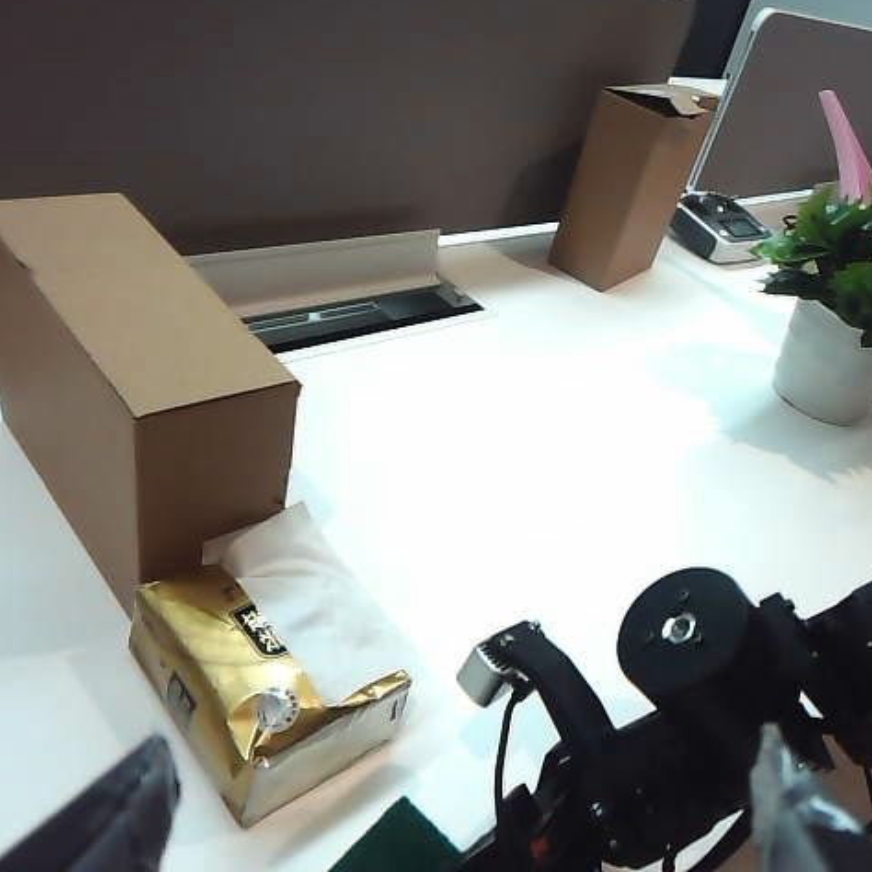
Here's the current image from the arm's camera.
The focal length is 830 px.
Input: Measure the sideways offset of the tissue pack located at [273, 696] from the jaws. Roughly is fine.
Output: 13 cm to the left
Input: The box located at [133, 383], left of the hand or right of it?
Output: left
Input: Along the tool's pointing axis, how far past the tip is the box located at [133, 383]? Roughly is fine.
Output: 32 cm
Input: Compute the distance along the gripper's forward axis from the finger tips to the tissue pack located at [273, 696]. Roughly is fine.
Output: 25 cm
